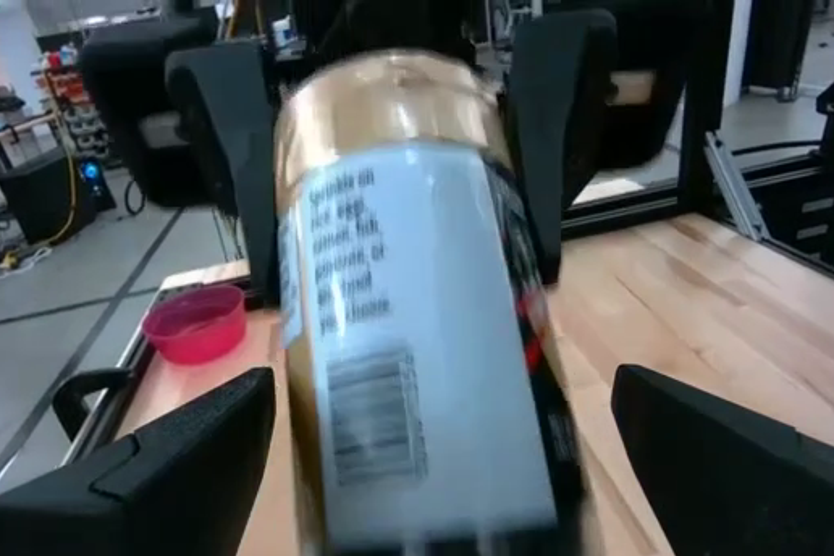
Question: Edge to edge, how wide is the white label near (433, 461) in cm? Just the number.
Answer: 3.6

Question: Please estimate the real-world length of the white label near (433, 461), taking its longest visible dimension. Give it in cm. Just the number.
Answer: 6.8

Question: the depth at the cylindrical food can in cm? Just the number.
Answer: 8.0

